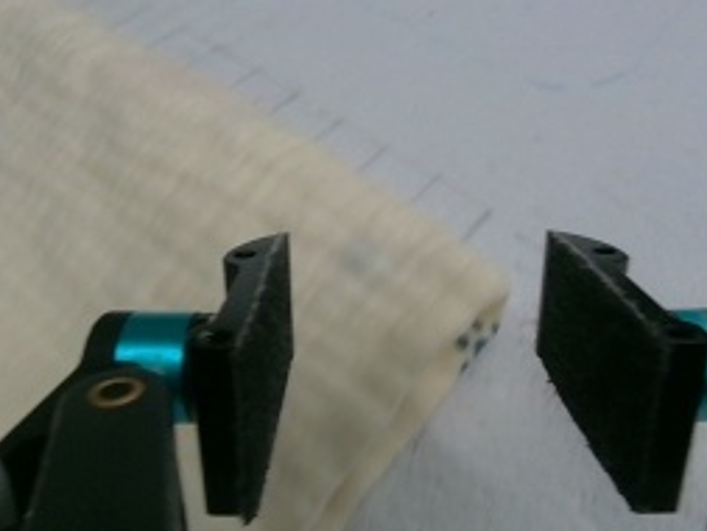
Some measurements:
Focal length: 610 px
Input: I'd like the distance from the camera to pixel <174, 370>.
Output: 75 mm
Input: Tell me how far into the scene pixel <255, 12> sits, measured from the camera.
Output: 235 mm
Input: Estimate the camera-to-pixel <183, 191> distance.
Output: 163 mm
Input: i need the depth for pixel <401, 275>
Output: 139 mm
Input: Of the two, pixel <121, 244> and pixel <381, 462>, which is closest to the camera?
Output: pixel <381, 462>
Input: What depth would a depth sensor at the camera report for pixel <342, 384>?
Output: 132 mm
